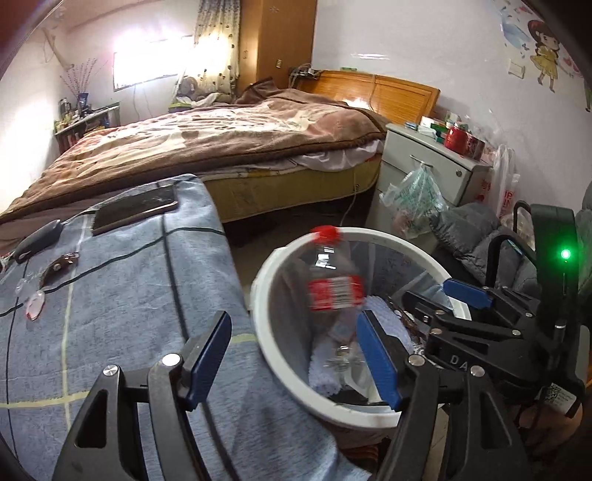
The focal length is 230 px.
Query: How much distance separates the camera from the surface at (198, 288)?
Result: It's roughly 20.0 centimetres from the lens.
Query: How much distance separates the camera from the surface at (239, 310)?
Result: It's roughly 19.5 centimetres from the lens.
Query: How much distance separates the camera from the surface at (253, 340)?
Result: It's roughly 17.4 centimetres from the lens.
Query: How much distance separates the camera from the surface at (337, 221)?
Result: It's roughly 111.5 centimetres from the lens.
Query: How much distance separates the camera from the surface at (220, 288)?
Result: It's roughly 20.1 centimetres from the lens.
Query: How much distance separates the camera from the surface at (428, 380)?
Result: It's roughly 6.0 centimetres from the lens.
